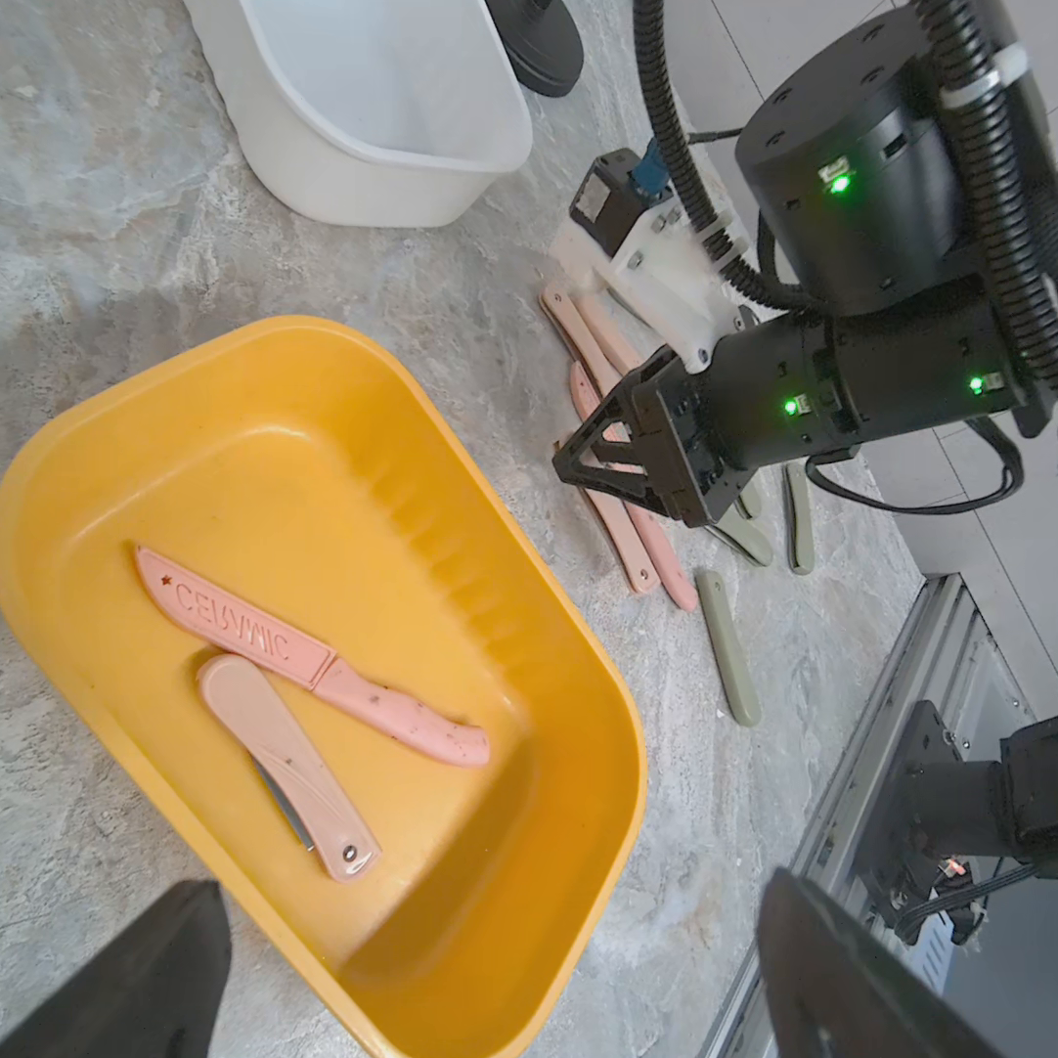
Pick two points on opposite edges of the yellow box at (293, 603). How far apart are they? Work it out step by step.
Physical size ≈ 24.0 cm
Opposite edges: (112, 388), (583, 947)
Size in the image = √((583 - 112)² + (947 - 388)²) = 731 px
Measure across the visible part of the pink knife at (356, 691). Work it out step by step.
Physical size ≈ 16.3 cm
Opposite edges: (140, 574), (486, 762)
Size in the image = √((486 - 140)² + (762 - 574)²) = 394 px
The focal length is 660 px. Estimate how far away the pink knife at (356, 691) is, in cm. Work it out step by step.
Distance = focal length × physical size / size in the image = 660 × 16.3 / 394 = 27.3 cm
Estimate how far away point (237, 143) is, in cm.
33.3
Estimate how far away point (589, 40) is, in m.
0.576
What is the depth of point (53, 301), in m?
0.260
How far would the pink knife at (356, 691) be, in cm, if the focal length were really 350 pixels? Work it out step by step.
Distance = focal length × physical size / size in the image = 350 × 16.3 / 394 = 14.5 cm
